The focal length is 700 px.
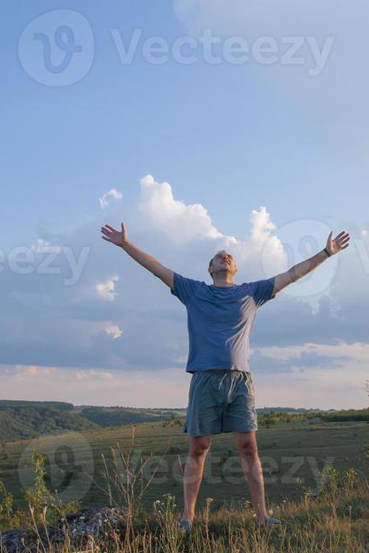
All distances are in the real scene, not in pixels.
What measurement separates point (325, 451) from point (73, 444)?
18486 millimetres

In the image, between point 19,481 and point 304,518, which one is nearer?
point 304,518

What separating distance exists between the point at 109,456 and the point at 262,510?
2208 cm

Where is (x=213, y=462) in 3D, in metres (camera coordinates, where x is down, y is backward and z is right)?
(6.44, -24.18, 1.02)

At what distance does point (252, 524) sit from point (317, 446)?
2101 centimetres

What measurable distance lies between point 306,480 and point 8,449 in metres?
24.9

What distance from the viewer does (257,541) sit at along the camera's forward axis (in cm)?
571

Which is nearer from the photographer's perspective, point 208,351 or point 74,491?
point 208,351

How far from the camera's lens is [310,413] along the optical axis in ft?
213

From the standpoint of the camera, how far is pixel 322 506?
7.77 m

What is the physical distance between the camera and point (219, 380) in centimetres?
618

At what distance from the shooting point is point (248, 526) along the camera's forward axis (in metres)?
6.43

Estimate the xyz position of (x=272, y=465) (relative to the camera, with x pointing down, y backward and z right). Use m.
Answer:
(6.12, -22.45, 2.86)

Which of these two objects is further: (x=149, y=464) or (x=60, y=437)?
(x=60, y=437)

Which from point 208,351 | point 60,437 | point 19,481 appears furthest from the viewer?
point 60,437

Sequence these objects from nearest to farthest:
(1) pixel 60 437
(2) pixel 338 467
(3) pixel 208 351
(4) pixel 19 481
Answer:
(3) pixel 208 351, (2) pixel 338 467, (4) pixel 19 481, (1) pixel 60 437

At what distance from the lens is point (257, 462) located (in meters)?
6.28

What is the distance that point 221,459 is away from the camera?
24309 millimetres

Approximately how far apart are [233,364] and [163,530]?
61.7 inches

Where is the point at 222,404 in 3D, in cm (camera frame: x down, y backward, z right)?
(115, -621, 34)

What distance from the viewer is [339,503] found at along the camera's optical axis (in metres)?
8.07

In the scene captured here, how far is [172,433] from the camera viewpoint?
3699 cm

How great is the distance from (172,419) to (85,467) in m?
29.7
